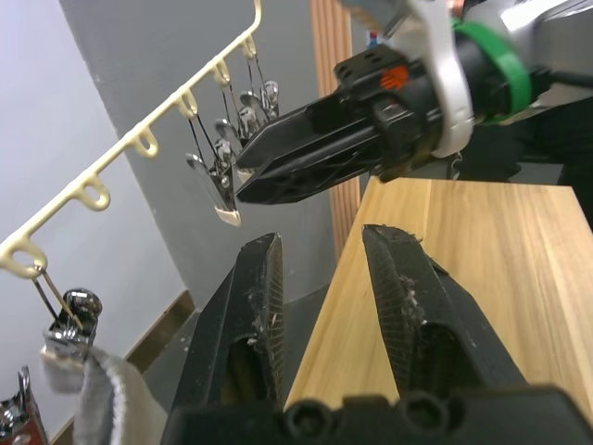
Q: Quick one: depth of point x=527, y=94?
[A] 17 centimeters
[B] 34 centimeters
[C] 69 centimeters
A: A
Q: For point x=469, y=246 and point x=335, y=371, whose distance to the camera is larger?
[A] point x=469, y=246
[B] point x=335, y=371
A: A
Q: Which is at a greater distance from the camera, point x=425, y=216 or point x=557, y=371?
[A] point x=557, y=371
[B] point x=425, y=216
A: B
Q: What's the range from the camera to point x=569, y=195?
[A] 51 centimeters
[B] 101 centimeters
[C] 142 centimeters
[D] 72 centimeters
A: A
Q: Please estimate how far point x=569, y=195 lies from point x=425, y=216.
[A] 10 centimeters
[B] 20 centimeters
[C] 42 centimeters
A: B
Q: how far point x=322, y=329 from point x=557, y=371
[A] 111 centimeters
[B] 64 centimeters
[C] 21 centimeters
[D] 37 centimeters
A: C
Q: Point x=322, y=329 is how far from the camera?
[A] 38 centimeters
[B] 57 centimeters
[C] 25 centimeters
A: A
